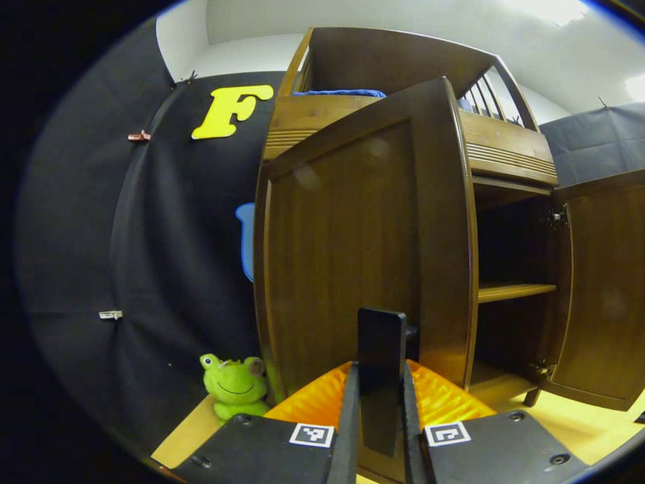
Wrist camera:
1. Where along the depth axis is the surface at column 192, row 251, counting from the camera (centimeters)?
Approximately 74.5 cm
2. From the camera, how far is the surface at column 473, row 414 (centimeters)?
Approximately 5.7 cm
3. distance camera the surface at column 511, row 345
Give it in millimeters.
Approximately 418 mm
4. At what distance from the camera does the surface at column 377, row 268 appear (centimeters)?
Approximately 17.4 cm
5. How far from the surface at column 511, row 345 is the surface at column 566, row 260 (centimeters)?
Approximately 29.7 cm
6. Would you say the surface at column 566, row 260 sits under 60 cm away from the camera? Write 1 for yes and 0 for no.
1
